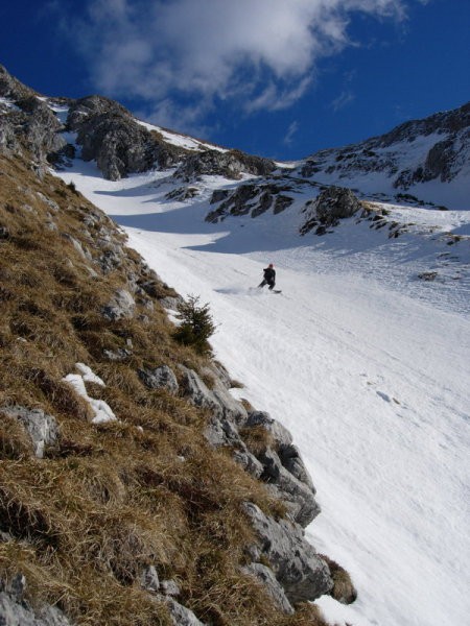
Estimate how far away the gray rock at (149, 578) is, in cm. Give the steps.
Edge pixels: (151, 565), (151, 592)
Physical span ≈ 27.5 cm
Span in pixels = 592 − 565 = 27 px
Focal length ≈ 400 px
Distance = focal length × physical span ÷ span in pixels = 400 × 27.5 ÷ 27 = 407.4 cm
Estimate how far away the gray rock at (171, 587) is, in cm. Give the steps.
Edge pixels: (161, 588), (179, 588)
Physical span ≈ 19.0 cm
Span in pixels = 179 − 161 = 18 px
Distance = focal length × physical span ÷ span in pixels = 400 × 19.0 ÷ 18 = 422.2 cm
